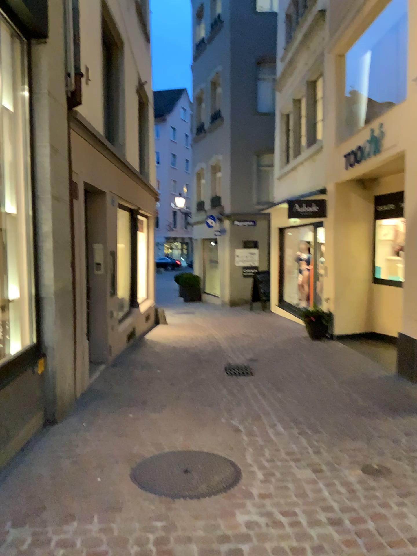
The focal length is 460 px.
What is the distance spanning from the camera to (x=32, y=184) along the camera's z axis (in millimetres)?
3873

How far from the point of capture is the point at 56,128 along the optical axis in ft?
12.6

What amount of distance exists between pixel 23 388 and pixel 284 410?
2.37m

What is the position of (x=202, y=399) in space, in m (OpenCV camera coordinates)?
(-0.06, 1.33, 4.82)

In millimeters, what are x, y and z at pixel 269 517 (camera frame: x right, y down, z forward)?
(335, 1331, 2506)

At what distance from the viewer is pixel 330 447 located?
3535mm

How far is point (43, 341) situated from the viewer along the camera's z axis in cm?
383

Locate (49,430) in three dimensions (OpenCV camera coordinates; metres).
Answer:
(-1.31, 1.32, 3.84)

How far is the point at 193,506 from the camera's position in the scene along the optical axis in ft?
8.60

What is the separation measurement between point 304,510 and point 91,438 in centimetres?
185

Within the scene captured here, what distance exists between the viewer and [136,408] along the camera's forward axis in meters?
4.55

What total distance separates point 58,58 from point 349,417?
4.01 m

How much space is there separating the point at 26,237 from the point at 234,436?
2.39 metres

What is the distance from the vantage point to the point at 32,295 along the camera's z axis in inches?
153

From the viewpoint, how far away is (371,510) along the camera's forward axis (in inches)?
100

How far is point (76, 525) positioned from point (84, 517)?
9 cm

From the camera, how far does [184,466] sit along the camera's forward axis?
309cm
